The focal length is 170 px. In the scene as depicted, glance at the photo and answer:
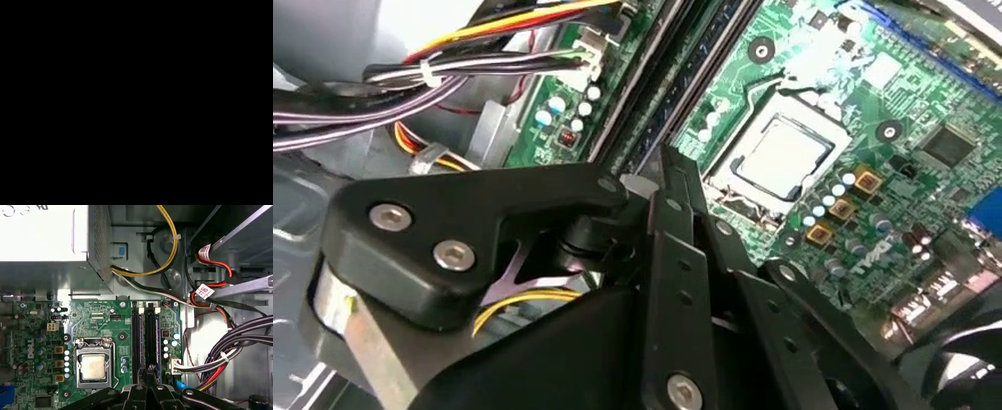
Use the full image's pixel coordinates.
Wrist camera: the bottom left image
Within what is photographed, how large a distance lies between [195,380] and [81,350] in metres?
0.16

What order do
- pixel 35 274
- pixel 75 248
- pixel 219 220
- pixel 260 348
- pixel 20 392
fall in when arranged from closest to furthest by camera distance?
pixel 75 248 → pixel 35 274 → pixel 219 220 → pixel 20 392 → pixel 260 348

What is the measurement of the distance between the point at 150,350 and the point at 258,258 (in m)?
0.18

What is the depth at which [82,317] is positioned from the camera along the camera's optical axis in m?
0.23

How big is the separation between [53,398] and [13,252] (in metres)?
0.20

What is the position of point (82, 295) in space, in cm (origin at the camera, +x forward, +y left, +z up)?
(23.1, 7.3, 2.0)

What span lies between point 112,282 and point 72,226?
135mm

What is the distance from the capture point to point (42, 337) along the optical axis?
0.22 metres

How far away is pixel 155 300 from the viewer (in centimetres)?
23.2

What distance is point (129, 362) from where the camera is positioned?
228 millimetres

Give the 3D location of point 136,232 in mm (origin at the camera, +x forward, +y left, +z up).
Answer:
(245, 0, 112)

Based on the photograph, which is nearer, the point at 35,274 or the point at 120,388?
the point at 35,274

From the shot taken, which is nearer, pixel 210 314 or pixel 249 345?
pixel 249 345

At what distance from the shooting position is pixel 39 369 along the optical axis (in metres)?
0.21

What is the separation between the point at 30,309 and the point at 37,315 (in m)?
0.01

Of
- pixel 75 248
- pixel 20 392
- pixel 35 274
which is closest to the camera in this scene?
pixel 75 248

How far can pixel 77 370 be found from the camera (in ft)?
0.72

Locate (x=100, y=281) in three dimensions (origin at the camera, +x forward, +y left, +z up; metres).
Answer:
(0.145, 0.030, 0.024)

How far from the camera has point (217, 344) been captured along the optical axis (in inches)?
7.39

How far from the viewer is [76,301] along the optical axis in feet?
0.75

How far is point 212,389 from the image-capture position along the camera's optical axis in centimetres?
17.9

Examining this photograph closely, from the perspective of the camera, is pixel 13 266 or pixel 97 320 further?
pixel 97 320
